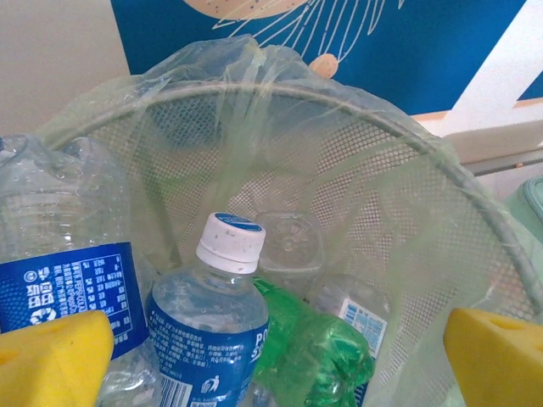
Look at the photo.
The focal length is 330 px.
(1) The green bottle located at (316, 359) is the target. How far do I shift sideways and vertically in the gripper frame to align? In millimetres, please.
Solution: right by 22 mm, then down by 85 mm
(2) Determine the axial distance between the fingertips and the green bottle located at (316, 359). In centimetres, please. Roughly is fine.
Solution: 6 cm
